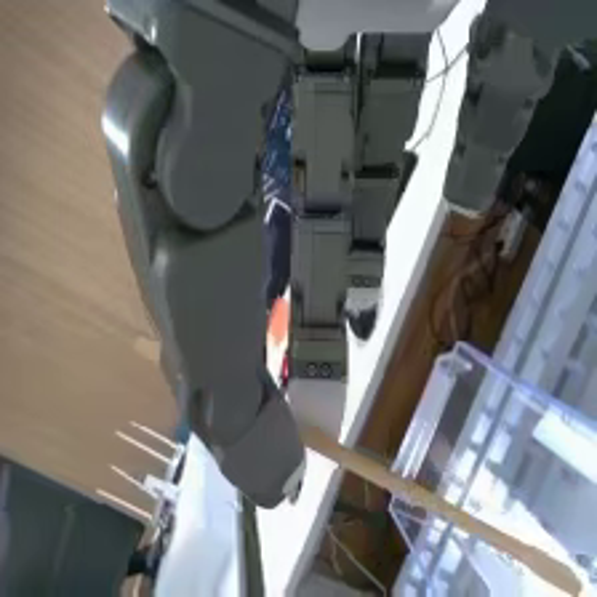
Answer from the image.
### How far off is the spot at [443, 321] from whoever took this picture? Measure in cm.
Close to 152 centimetres.

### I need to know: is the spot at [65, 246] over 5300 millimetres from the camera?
no

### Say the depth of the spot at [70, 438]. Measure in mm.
Close to 2472 millimetres.

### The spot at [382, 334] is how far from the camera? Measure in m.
Approximately 0.58 metres.

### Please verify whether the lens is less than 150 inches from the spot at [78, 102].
yes

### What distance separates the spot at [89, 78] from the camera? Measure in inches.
About 86 inches from the camera.

